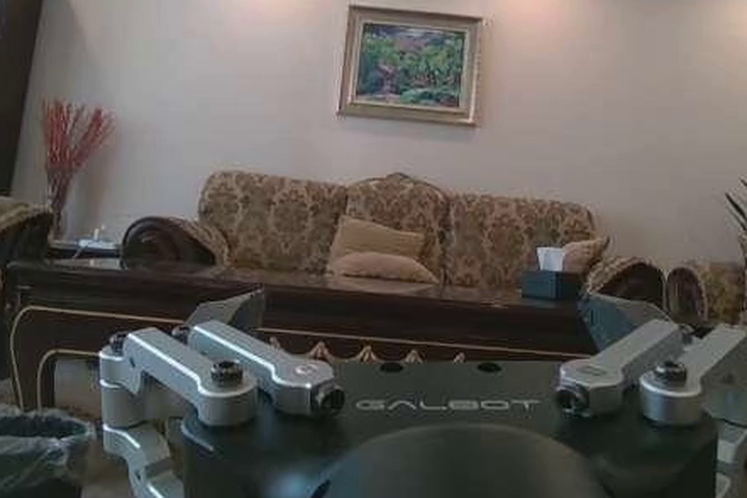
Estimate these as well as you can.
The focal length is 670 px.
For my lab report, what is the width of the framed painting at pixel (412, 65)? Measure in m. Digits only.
0.767

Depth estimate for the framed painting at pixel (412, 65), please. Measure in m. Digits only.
3.861

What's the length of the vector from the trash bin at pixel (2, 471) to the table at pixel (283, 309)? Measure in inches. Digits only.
26.1

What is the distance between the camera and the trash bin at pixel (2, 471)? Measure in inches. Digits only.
38.7

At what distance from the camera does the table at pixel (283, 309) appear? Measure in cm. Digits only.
154.6

